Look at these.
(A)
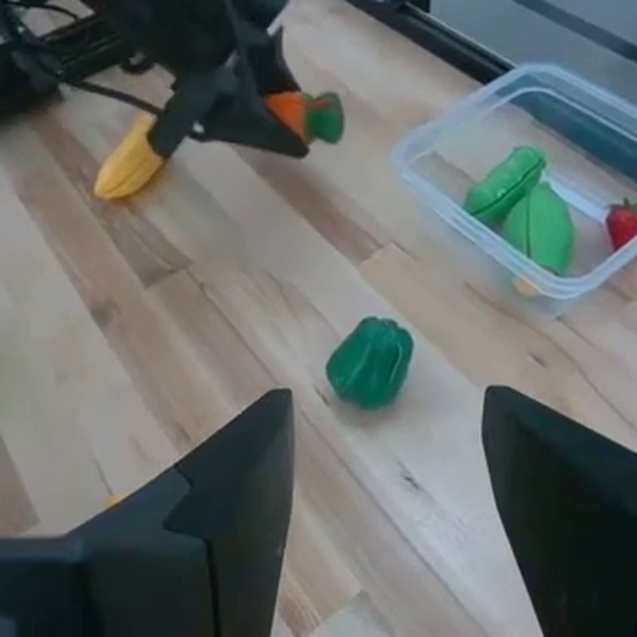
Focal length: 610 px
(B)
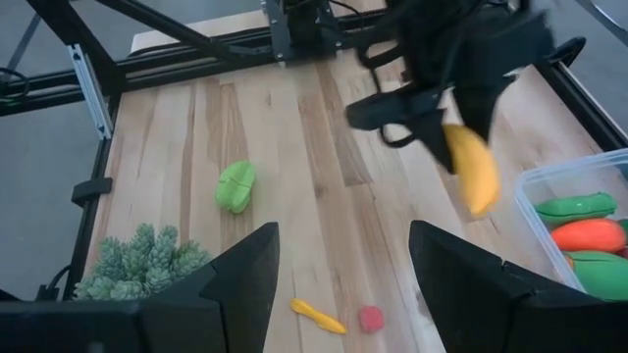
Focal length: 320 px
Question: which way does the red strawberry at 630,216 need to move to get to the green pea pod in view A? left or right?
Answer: left

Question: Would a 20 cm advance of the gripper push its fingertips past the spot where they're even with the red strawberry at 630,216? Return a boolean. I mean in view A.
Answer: false

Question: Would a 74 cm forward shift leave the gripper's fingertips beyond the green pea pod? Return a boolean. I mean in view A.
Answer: true

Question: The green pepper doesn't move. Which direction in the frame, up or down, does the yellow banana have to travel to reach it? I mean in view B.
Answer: up

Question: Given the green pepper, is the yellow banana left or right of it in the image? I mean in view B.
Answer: left

